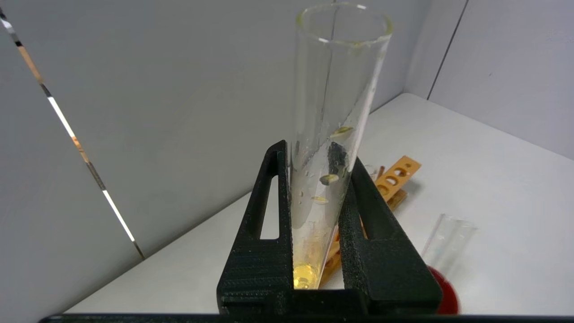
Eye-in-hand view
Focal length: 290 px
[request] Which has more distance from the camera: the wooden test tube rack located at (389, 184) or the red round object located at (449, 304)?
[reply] The wooden test tube rack
